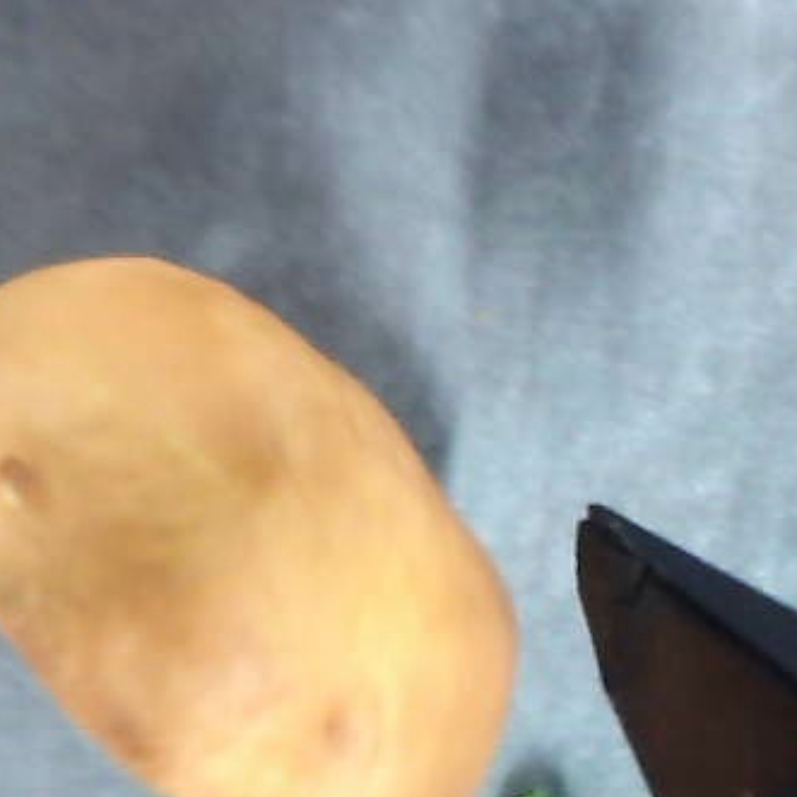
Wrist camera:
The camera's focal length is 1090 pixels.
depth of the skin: 12.5 cm
